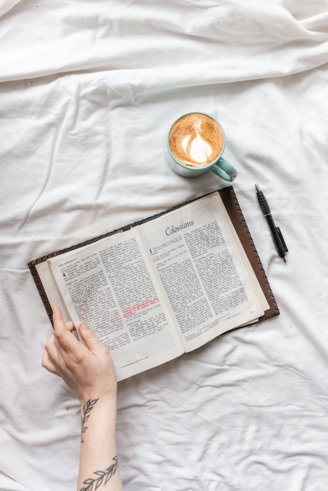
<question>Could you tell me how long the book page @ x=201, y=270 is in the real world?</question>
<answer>8.4 inches</answer>
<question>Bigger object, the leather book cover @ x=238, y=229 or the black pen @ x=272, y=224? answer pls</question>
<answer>the leather book cover</answer>
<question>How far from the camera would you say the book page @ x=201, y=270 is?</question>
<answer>25.1 inches</answer>
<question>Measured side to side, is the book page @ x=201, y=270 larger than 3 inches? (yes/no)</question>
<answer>yes</answer>
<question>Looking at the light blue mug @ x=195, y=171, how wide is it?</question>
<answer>4.7 inches</answer>
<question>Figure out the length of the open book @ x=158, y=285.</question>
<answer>12.9 inches</answer>
